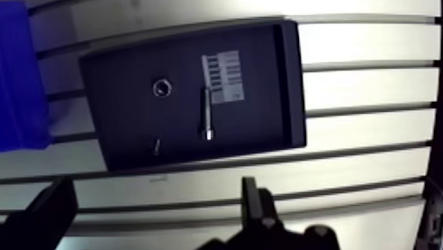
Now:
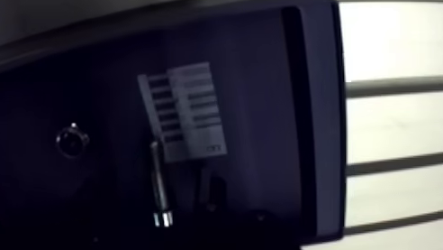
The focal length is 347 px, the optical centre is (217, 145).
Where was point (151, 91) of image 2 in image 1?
[208, 64]
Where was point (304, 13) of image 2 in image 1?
[284, 27]
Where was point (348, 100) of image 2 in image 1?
[304, 73]
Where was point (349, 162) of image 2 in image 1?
[307, 108]
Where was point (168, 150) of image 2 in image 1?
[214, 96]
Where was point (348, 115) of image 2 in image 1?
[304, 81]
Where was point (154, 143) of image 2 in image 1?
[207, 91]
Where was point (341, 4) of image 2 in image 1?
[300, 24]
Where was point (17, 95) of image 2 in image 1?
[128, 62]
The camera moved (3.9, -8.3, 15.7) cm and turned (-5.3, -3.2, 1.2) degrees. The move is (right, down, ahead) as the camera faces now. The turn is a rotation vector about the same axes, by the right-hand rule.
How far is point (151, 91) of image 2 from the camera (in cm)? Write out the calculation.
In image 1: (208, 64)
Lens distortion: small
With the camera's turn undone = (208, 64) rotated by (5.3, 3.2, -1.2) degrees = (225, 29)
Disparity in x = 225 - 151 = 74 px
Pixels from centre = 225 - 217 = 8 px
Depth = (focal length · move right - pixels from centre · move ahead) / disparity = (347 · 3.9 - 8 · 15.7) / 74 = (1353.3 - 125.6) / 74 = 1227.7 / 74 = 16.6 cm
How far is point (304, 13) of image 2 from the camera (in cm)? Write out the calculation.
In image 1: (284, 27)
Lens distortion: too large to triangulate
Depth ≈ 12.2 cm
